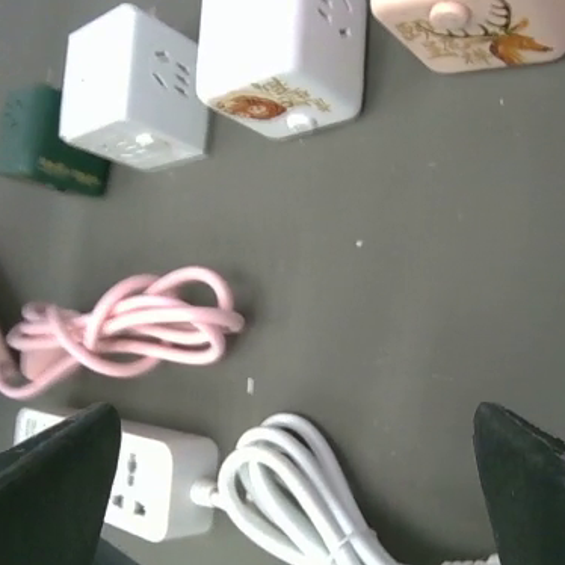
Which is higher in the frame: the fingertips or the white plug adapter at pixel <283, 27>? The white plug adapter at pixel <283, 27>
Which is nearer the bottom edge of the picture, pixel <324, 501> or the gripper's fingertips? Pixel <324, 501>
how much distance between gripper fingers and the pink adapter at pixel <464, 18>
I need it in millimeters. 145 millimeters
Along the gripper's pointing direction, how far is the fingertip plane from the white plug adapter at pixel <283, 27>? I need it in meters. 0.159 meters
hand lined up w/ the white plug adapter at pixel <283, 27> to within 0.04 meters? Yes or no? Yes
